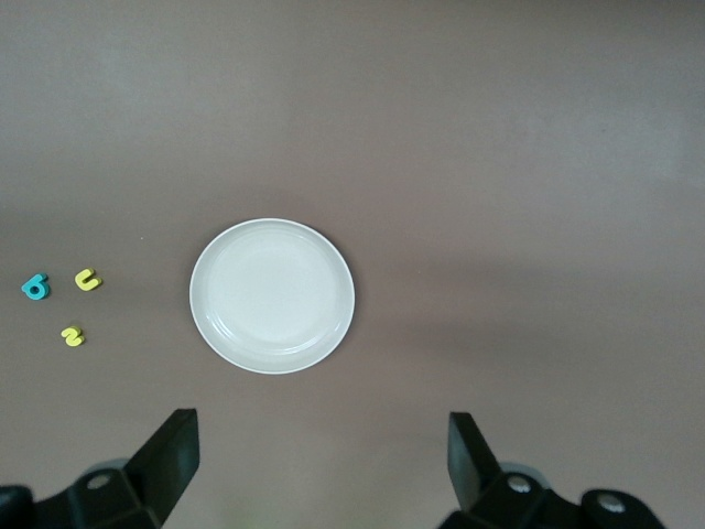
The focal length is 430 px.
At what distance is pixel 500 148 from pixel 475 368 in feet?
0.944

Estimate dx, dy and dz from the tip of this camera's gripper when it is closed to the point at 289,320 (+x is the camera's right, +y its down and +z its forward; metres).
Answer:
(-0.074, 0.009, 0.384)

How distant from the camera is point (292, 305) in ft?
1.781

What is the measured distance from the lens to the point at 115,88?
1.562 ft

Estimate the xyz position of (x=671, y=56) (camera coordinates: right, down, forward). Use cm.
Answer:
(36.5, -24.2, 48.8)

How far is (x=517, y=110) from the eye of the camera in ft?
1.631

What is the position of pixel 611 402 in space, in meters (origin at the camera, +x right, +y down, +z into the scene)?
(0.362, 0.193, 0.596)

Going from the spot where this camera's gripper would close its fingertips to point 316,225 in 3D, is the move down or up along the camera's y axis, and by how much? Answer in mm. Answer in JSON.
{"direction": "up", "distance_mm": 110}

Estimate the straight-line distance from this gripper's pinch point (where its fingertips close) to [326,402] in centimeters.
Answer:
43.8

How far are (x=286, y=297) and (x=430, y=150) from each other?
0.823 ft

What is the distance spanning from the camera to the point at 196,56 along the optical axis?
471 millimetres

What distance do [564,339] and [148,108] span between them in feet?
1.950

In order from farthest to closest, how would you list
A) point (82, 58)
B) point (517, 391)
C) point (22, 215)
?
1. point (517, 391)
2. point (22, 215)
3. point (82, 58)

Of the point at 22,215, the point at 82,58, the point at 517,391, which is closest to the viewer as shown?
the point at 82,58

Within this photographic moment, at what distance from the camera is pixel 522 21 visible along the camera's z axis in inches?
18.67

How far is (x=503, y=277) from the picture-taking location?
54.6 cm

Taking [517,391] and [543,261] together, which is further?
[517,391]

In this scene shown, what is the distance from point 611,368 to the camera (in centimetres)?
58.3

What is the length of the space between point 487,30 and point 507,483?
0.501 meters

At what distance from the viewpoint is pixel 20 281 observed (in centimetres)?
52.6

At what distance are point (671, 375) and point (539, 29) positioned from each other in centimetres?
49.4

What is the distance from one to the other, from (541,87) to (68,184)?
566mm

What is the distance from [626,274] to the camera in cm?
55.1

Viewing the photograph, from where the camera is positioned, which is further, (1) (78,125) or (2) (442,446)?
(2) (442,446)

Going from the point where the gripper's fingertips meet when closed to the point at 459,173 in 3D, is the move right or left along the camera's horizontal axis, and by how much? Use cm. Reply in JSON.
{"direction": "right", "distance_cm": 13.7}

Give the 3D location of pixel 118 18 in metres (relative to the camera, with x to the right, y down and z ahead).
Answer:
(-0.258, -0.270, 0.460)

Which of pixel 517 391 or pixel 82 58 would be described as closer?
pixel 82 58
